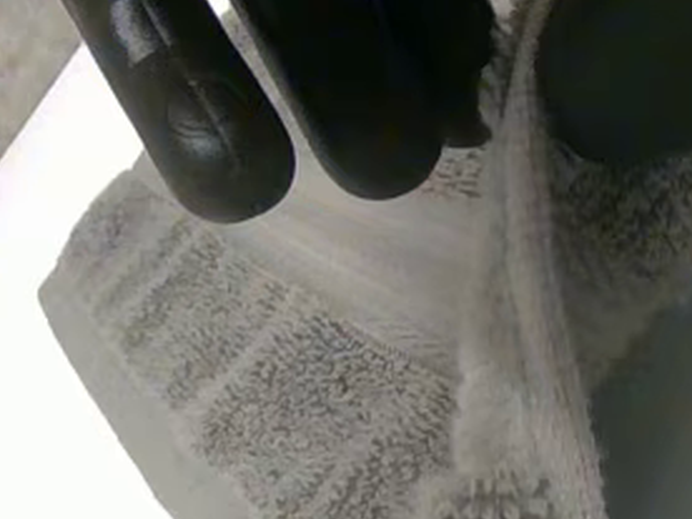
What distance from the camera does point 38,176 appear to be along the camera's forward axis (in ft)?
2.09

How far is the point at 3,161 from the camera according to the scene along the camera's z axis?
0.72 metres

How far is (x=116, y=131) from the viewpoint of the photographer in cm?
56.5

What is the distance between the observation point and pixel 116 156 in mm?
545
